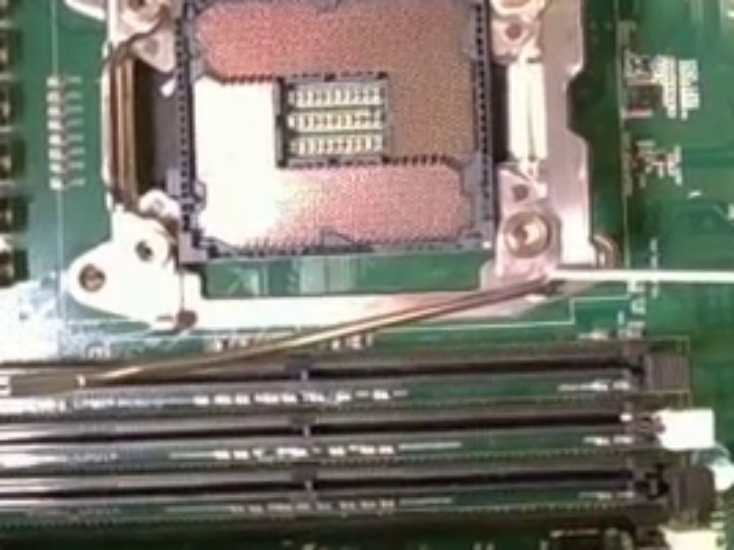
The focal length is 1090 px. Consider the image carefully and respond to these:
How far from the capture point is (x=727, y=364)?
0.649 ft

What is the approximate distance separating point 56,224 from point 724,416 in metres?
0.132

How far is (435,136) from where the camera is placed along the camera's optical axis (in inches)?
7.93

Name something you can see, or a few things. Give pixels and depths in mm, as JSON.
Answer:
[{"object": "square processor socket", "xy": [336, 111], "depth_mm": 205}]

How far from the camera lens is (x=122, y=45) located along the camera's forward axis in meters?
0.208

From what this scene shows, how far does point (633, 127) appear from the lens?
19.8 cm

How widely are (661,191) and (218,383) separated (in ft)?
0.298

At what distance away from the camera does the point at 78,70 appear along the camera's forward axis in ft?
0.701

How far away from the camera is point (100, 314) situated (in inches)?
8.47

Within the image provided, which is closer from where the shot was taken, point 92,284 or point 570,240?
point 570,240

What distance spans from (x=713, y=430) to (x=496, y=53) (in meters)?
0.081

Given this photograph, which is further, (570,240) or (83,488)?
(83,488)

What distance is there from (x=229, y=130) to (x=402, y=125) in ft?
0.107

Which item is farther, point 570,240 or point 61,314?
point 61,314

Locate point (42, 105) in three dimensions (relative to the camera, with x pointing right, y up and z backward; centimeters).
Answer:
(-6.1, 3.3, -21.5)

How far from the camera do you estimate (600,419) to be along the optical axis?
0.198 metres

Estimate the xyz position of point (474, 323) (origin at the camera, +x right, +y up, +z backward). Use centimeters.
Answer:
(2.0, -0.9, -20.4)

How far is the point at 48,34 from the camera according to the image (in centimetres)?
21.4
